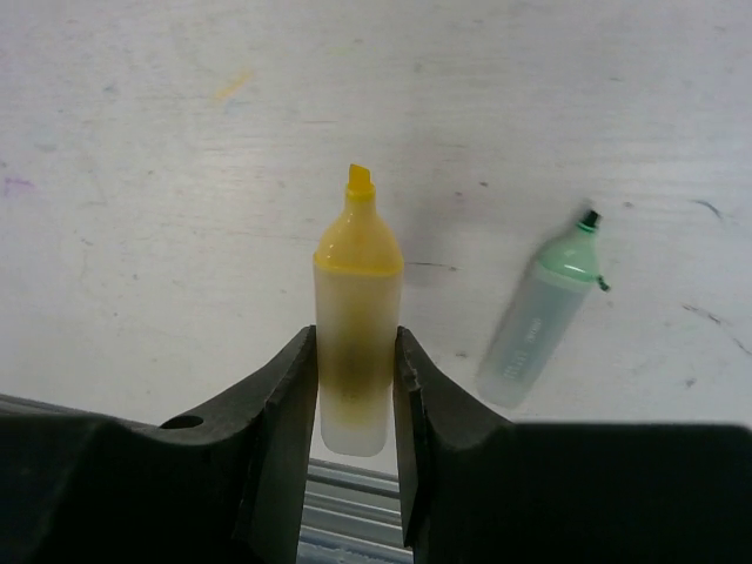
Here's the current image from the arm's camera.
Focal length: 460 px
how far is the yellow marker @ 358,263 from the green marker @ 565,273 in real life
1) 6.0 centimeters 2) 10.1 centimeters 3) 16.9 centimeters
2
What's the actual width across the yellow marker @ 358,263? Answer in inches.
0.9 inches
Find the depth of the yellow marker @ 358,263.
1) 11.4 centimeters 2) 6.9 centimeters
1
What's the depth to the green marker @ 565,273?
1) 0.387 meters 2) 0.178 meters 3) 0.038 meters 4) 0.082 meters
2
